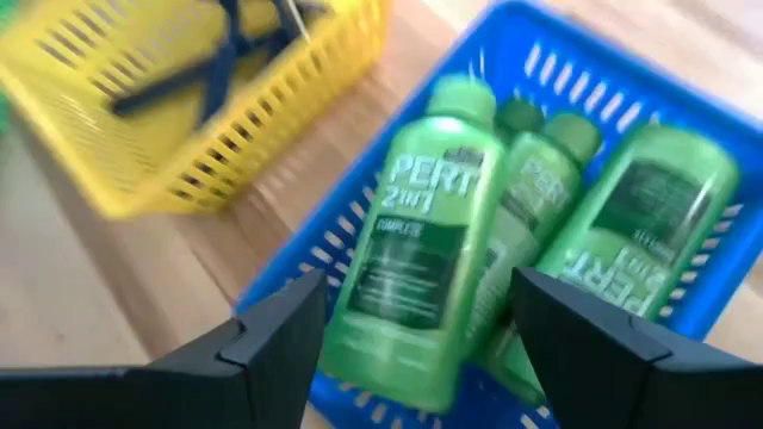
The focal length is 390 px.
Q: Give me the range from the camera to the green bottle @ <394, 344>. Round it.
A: around 11 centimetres
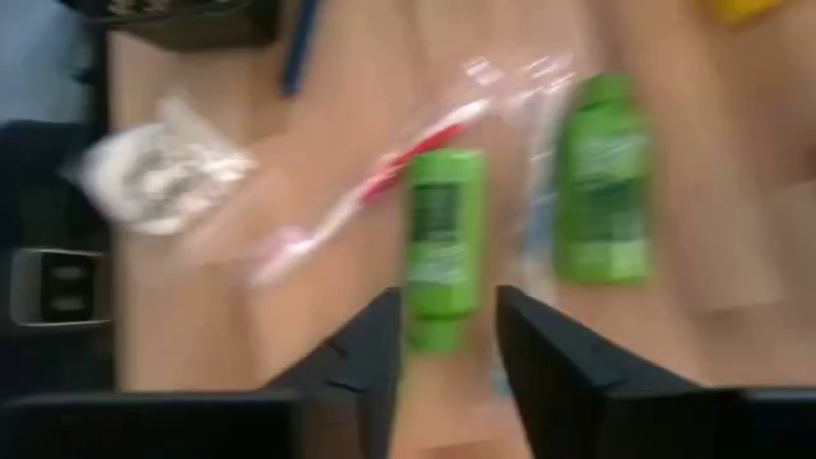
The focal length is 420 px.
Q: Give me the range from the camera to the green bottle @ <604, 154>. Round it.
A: around 18 centimetres
